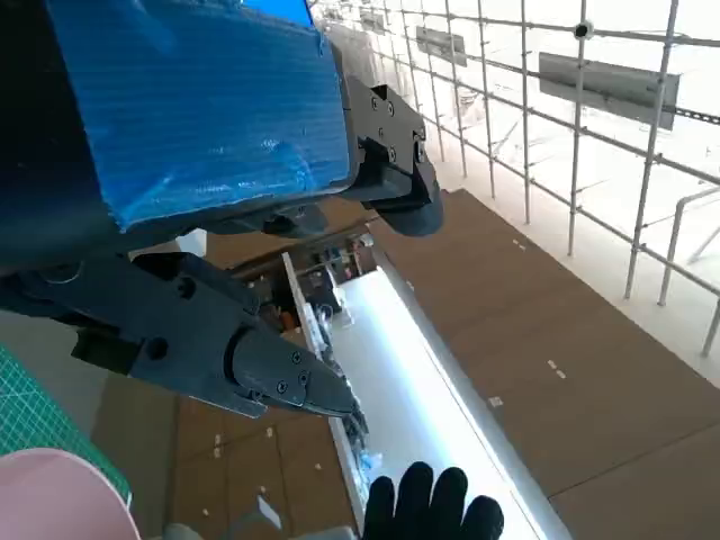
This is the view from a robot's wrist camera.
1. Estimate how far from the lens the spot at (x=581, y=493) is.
1599 mm
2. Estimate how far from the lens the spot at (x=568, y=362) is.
2069 mm
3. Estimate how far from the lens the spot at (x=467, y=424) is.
2177 mm
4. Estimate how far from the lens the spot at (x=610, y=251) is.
3066 mm
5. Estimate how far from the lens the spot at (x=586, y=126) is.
2913 mm
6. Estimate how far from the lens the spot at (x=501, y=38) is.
3424 mm
